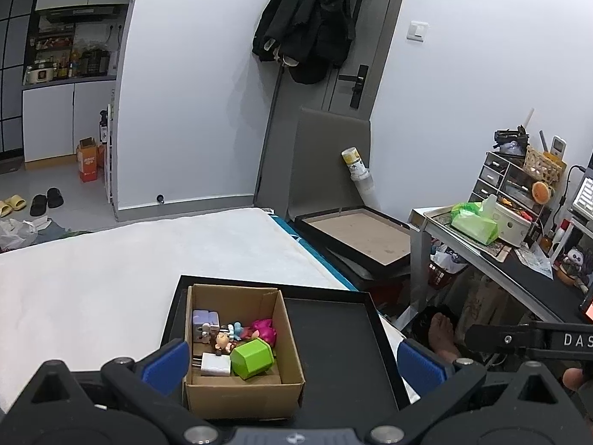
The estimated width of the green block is 7 centimeters.
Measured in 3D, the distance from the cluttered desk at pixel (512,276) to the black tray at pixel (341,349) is 36 centimeters.
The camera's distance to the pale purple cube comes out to 49 centimeters.
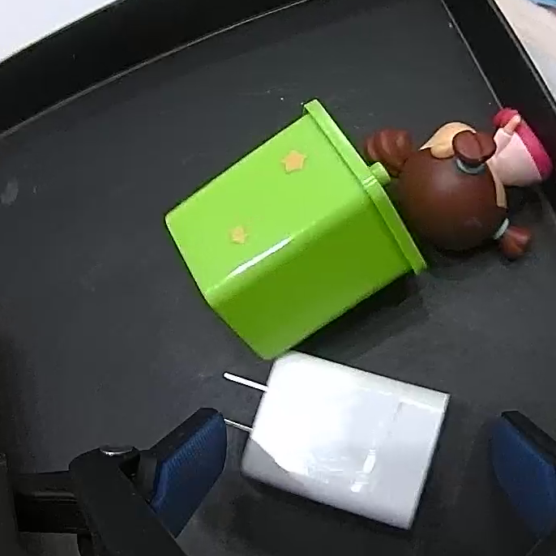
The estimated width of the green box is 5 centimeters.
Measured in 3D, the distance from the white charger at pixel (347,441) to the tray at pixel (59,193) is 14 centimeters.
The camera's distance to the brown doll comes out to 15 centimeters.
